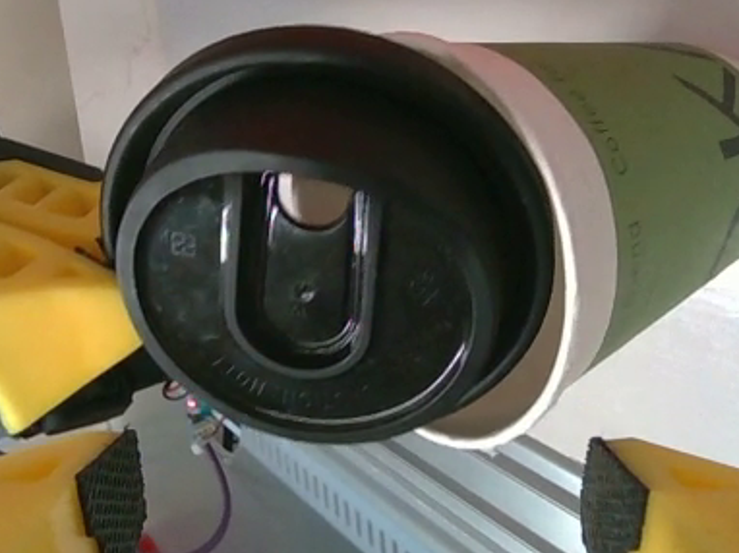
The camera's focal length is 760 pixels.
**Do we move right or left to line up with the round black plastic lid at (296,267)?**
left

**How far does the hand have to reach forward to get level with the round black plastic lid at (296,267)?**
36 mm

